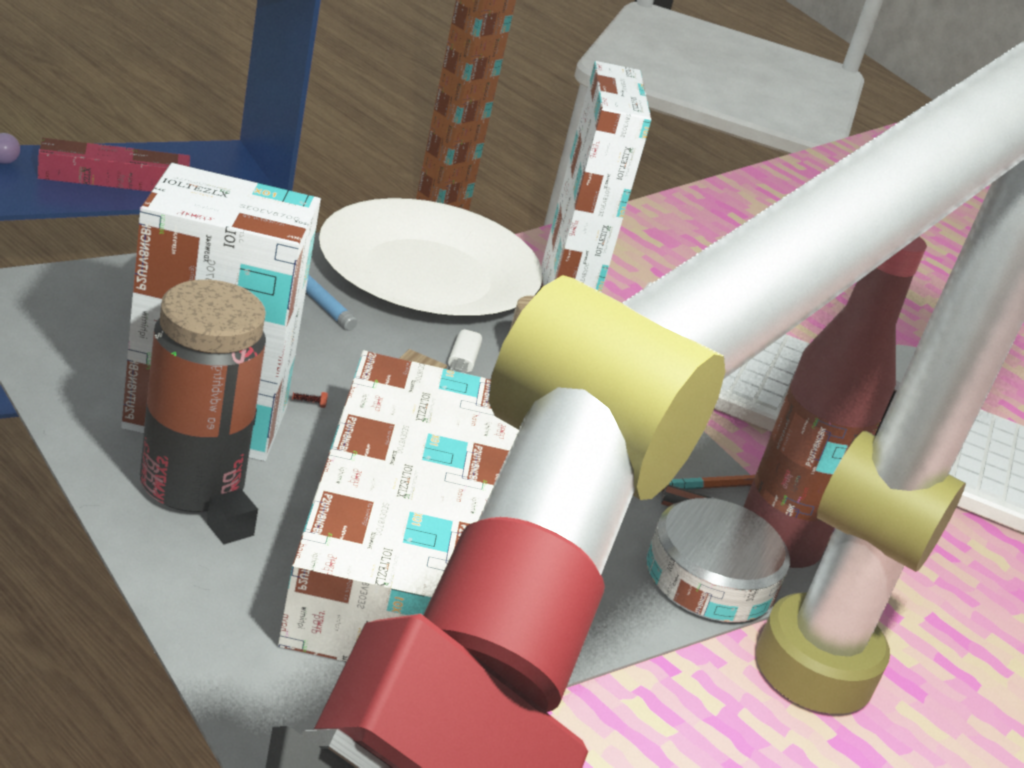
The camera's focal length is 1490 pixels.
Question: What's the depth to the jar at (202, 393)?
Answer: Approximately 83.4 cm

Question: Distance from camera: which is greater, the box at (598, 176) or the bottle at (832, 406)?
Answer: The box

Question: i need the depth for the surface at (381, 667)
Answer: Approximately 41.7 cm

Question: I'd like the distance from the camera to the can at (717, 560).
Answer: Approximately 90.2 cm

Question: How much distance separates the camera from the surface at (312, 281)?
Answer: Approximately 111.6 cm

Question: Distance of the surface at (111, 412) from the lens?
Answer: Approximately 95.1 cm

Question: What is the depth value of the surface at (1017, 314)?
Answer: Approximately 74.6 cm

